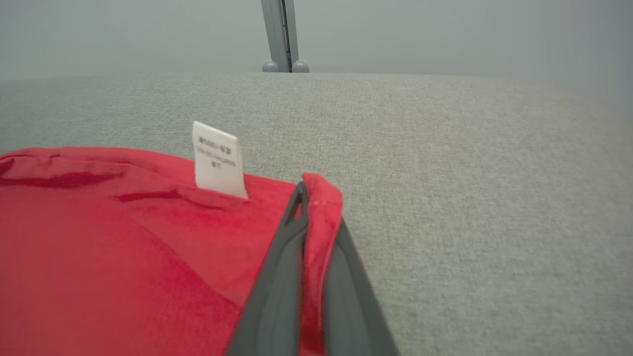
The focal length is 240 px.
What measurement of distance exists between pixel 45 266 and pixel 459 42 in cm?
64.3

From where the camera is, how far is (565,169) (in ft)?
0.557

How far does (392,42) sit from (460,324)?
0.523 m

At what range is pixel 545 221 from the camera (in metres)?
0.143

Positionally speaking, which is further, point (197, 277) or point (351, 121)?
point (351, 121)

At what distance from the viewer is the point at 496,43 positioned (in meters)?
0.462

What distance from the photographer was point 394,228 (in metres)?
0.141

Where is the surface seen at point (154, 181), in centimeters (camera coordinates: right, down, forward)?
(-10.3, 0.4, 15.3)

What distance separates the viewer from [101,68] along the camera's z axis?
2.049ft

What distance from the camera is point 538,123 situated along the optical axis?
0.206 m

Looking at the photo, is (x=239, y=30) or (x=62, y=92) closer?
(x=62, y=92)

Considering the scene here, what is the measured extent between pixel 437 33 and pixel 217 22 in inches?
17.85

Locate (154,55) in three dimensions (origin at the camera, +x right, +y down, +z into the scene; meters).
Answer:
(-0.394, -0.294, 0.580)

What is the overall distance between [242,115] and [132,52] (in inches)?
23.01

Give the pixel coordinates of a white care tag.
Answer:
(217, 160)

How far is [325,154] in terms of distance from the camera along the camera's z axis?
182 mm

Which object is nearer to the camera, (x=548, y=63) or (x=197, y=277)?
(x=197, y=277)

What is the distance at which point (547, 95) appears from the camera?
0.242 meters
